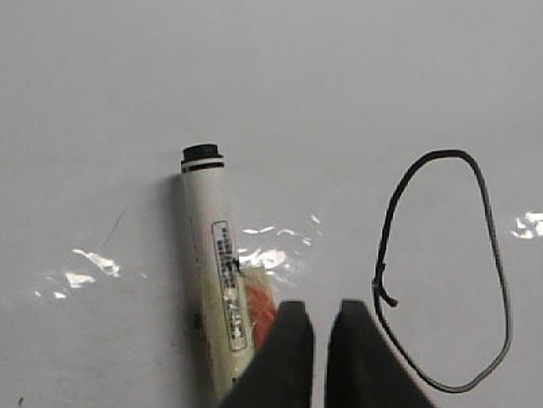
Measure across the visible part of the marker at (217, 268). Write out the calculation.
True span ≈ 1.4 cm
Edges: (197, 272), (237, 266)
Apparent span = √((237 − 197)² + (272 − 266)²) = 40 px
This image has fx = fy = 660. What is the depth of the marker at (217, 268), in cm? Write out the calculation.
Distance from the camera = focal length × true span / apparent span = 660 × 1.4 / 40 = 23.1 cm
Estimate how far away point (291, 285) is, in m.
0.263
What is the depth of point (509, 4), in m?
0.323
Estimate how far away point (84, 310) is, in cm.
23.1
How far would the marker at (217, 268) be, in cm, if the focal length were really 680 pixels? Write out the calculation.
Distance from the camera = focal length × true span / apparent span = 680 × 1.4 / 40 = 23.8 cm
